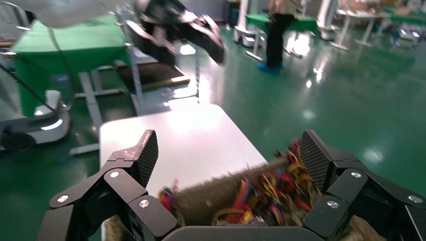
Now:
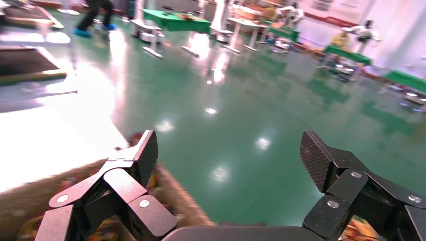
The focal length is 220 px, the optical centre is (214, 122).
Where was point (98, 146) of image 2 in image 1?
[227, 147]
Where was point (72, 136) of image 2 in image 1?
[204, 136]
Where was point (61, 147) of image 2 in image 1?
[197, 145]
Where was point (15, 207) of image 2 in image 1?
[202, 197]
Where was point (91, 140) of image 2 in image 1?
[220, 140]
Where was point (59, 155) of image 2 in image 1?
[197, 152]
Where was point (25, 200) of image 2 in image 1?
[208, 192]
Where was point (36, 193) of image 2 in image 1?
[216, 188]
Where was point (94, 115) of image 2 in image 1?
[219, 117]
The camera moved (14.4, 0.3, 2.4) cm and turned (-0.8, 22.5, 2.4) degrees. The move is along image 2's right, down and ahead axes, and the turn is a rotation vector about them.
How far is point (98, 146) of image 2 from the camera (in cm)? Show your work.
Match in image 1: (227, 147)
Lens distortion: small
With the camera's turn undone = (227, 147) rotated by (0.8, -22.5, -2.4) degrees = (139, 146)
Shift in x = 139 - 98 = 41 px
Pixels from centre = 139 - 214 = -75 px
Depth = (focal length · move right - pixels from centre · move ahead) / shift = (220 · 14.4 - (-75) · 2.4) / 41 = (3168 - (-180)) / 41 = 3348 / 41 = 81.7 cm
